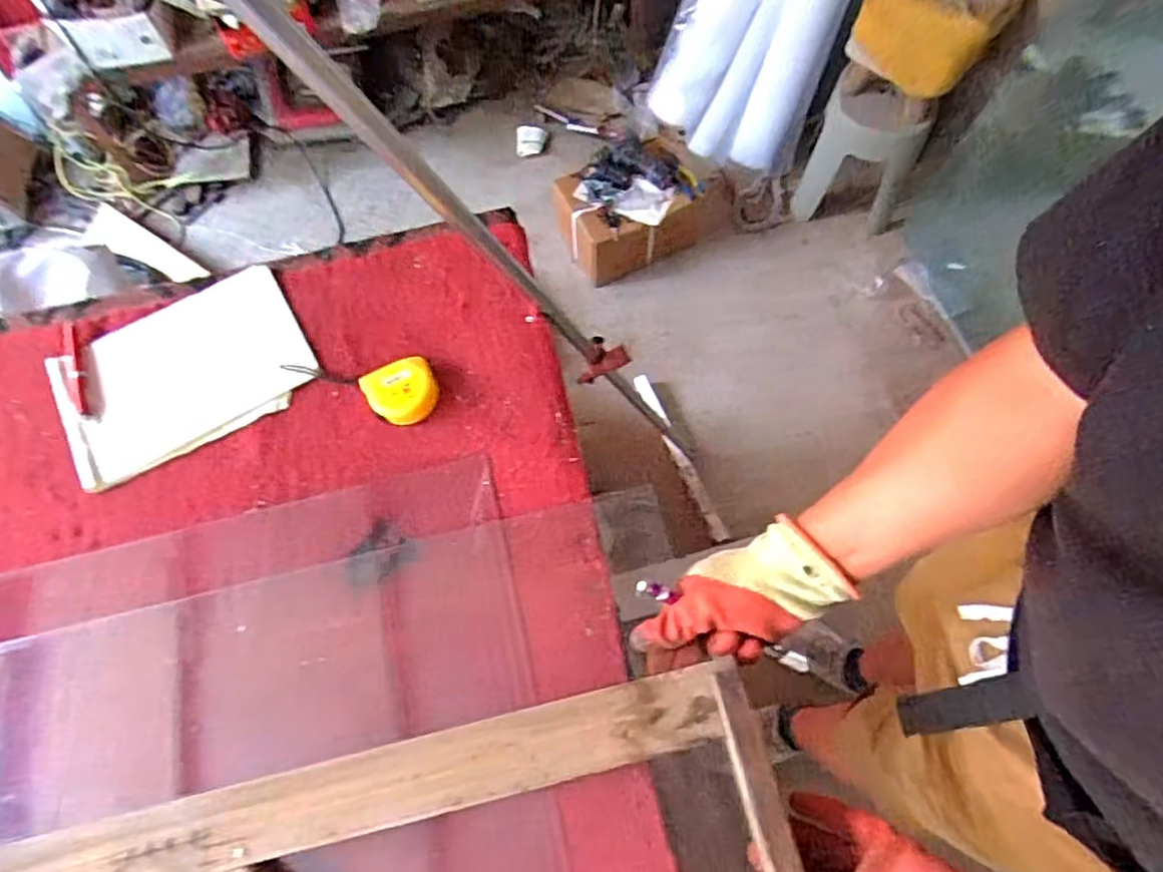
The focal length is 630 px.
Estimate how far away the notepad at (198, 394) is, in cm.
69.1
